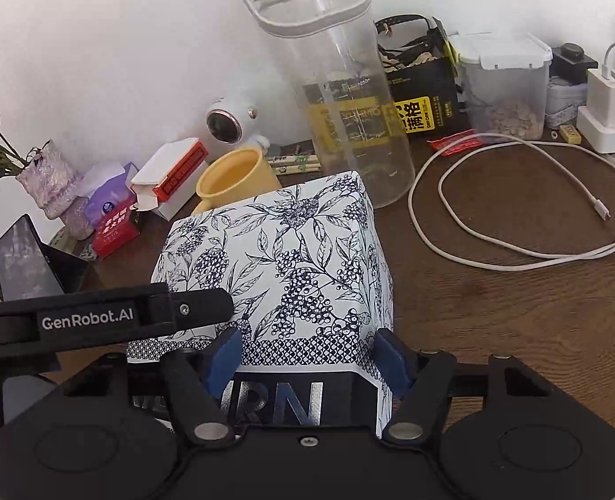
In this picture, how far from the camera is the spot at x=277, y=379? I need it in centimeters.
12.6cm
Find the depth of the spot at x=110, y=200. I need it in centimeters.
58.8cm
For this photo, is the spot at x=533, y=341 or the spot at x=550, y=49 closer to the camera?
the spot at x=533, y=341
Judge whether the spot at x=497, y=221 lies more than 10cm away from the camera.
yes
Could you work out the distance between the spot at x=532, y=442 and the spot at x=110, y=200? I need it in centimeters.
71.6cm
Is it the case that the spot at x=175, y=398 is closer to the camera than the spot at x=532, y=442?
no
